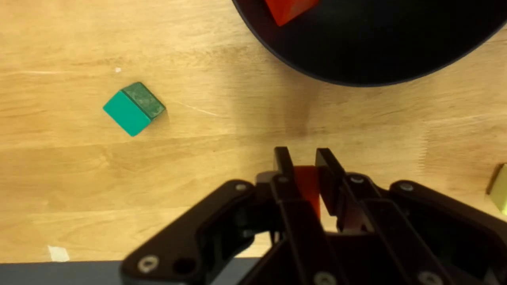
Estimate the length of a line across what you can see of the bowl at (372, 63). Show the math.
True span ≈ 11.4 cm
Opposite edges: (262, 43), (482, 43)
Apparent span = 482 - 262 = 220 px
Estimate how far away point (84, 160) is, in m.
0.287
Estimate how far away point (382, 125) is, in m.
0.248
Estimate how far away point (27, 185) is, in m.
0.306
